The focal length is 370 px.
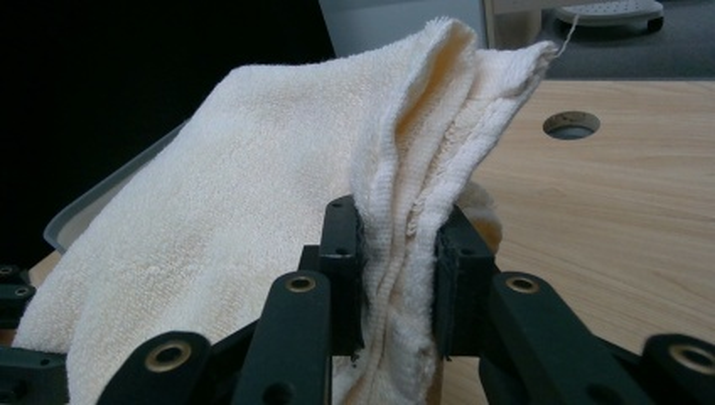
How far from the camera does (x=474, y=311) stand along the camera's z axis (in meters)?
0.076

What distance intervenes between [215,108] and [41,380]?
12.6 centimetres

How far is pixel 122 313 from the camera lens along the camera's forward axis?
0.382ft

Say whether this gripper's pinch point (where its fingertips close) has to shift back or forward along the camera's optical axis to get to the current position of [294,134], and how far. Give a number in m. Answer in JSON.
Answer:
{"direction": "forward", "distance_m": 0.024}

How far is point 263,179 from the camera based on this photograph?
132 millimetres

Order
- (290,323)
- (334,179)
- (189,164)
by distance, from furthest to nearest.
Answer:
(189,164) → (334,179) → (290,323)

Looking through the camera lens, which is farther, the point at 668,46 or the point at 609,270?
the point at 668,46

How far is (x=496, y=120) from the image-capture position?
0.084 metres

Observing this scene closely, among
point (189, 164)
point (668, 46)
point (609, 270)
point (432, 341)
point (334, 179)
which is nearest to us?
point (432, 341)

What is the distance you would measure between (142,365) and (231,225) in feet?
0.238

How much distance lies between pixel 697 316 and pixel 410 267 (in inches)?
8.91

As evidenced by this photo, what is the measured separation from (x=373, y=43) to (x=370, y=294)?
1.687 m

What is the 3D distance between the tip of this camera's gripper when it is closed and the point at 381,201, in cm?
2.8

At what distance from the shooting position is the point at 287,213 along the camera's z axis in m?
0.117

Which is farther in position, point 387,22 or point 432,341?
point 387,22

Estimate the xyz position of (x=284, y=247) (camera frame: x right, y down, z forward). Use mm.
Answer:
(-21, 13, 109)

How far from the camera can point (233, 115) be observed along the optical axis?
0.166 m

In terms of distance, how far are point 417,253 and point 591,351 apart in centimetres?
3.9

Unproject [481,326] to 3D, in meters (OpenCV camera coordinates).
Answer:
(0.026, 0.026, 0.077)

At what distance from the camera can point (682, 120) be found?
317mm

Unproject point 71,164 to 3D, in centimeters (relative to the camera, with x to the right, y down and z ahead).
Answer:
(-82.9, -11.4, 105.8)

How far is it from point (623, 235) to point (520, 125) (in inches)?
6.46

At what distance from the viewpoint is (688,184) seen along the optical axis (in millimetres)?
270

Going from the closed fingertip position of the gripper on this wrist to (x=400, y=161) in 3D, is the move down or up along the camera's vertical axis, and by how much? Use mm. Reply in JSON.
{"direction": "up", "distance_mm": 19}

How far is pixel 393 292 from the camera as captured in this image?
0.284ft

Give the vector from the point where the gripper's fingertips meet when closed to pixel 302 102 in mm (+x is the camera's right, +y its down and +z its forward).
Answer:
(-30, -48, 29)

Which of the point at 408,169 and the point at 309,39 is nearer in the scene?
the point at 408,169
